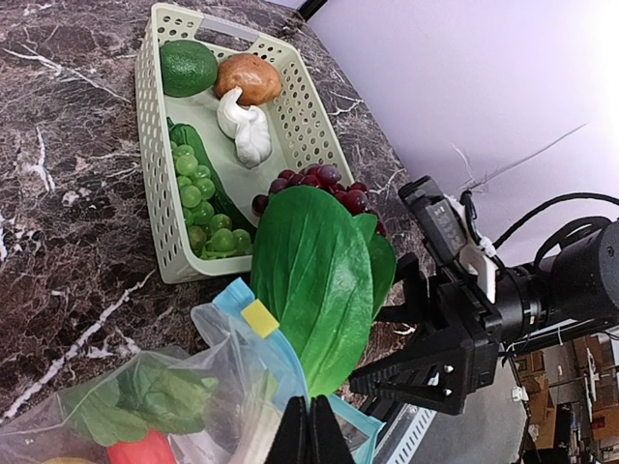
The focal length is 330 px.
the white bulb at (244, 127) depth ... 34.4 centimetres
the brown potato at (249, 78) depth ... 36.5 centimetres
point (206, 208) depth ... 26.3 centimetres
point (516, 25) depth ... 48.0 centimetres
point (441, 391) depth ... 18.6 centimetres
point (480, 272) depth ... 20.0 centimetres
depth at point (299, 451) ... 6.3 centimetres
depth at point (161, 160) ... 24.2 centimetres
